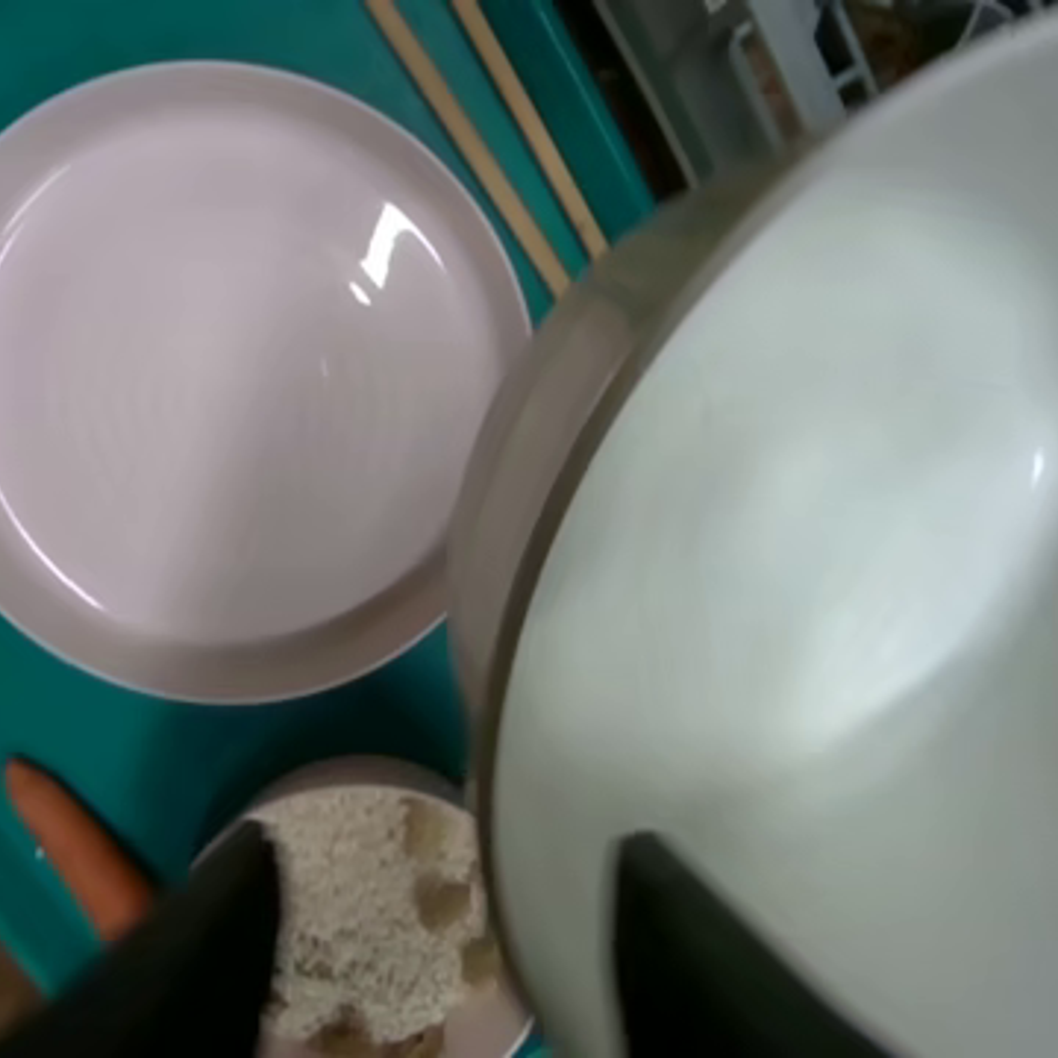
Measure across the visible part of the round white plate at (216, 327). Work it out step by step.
Real span ≈ 18.7 cm
Opposite edges: (102, 678), (290, 78)
Span in the image = sqrt((290 - 102)^2 + (678 - 78)^2) = 629 px
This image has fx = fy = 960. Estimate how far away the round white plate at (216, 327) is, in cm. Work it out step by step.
Distance = focal length * real span / span in the image = 960 * 18.7 / 629 = 28.5 cm
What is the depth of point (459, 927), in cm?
32.3
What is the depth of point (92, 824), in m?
0.320
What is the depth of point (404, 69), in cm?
27.9
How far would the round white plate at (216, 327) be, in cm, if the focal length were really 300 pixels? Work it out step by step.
Distance = focal length * real span / span in the image = 300 * 18.7 / 629 = 8.9 cm
